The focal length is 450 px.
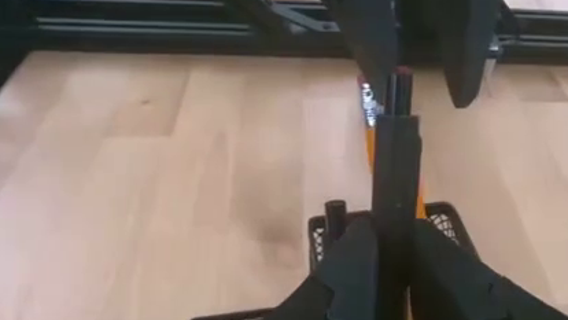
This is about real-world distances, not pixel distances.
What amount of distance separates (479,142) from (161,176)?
0.791ft

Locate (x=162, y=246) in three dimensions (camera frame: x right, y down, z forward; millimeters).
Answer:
(-72, 52, 278)

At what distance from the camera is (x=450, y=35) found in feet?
0.516

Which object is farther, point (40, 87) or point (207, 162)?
point (40, 87)

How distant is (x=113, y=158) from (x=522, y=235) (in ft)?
0.941

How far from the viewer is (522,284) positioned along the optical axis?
0.244 meters

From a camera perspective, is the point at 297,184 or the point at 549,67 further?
the point at 549,67

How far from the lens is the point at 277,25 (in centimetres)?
41.1

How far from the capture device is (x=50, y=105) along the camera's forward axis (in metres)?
0.382

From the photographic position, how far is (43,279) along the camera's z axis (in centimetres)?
26.4

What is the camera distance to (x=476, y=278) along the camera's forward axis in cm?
7.3

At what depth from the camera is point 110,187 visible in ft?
1.032

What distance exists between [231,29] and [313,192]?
0.201 metres

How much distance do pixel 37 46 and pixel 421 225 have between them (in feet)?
1.425

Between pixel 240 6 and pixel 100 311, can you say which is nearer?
pixel 100 311

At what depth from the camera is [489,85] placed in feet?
1.287

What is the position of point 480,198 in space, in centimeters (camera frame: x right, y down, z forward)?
(13.8, 2.7, 29.5)

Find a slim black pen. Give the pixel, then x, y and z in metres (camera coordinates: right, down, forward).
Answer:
(394, 138), at (0.027, -0.005, 0.104)
